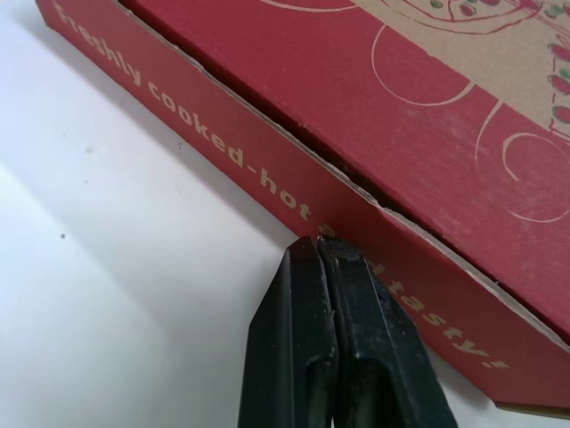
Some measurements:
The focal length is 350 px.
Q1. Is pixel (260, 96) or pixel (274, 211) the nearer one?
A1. I'd say pixel (260, 96).

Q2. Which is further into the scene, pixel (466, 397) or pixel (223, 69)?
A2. Looks like pixel (466, 397).

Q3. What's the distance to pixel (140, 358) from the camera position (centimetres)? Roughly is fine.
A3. 10 cm.

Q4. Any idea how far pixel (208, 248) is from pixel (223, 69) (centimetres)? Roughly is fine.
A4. roughly 6 cm

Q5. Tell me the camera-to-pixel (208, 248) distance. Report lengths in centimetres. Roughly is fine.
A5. Its depth is about 12 cm.

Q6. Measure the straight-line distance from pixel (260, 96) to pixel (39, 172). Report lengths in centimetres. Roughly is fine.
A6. Just about 9 cm.

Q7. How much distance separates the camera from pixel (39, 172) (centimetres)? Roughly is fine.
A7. Depth: 12 cm.

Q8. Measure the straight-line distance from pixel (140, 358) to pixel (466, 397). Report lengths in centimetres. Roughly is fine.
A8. Roughly 10 cm.

